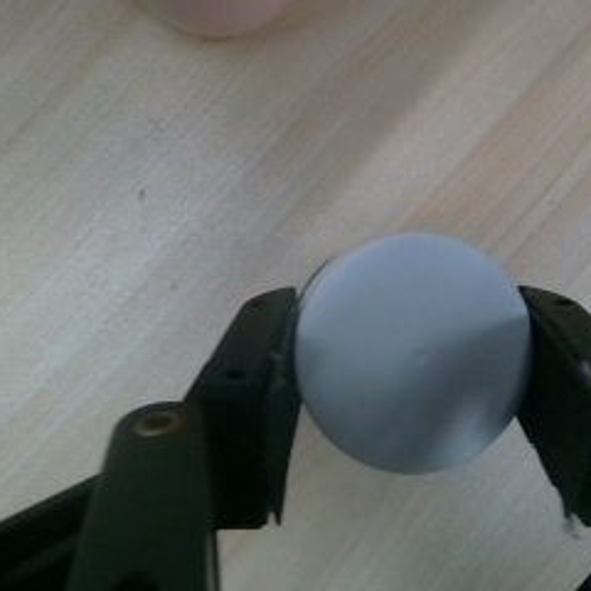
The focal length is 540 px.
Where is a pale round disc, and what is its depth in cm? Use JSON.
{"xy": [414, 343], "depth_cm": 8.9}
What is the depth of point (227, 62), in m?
0.13
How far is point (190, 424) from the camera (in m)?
0.07
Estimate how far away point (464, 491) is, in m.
0.15
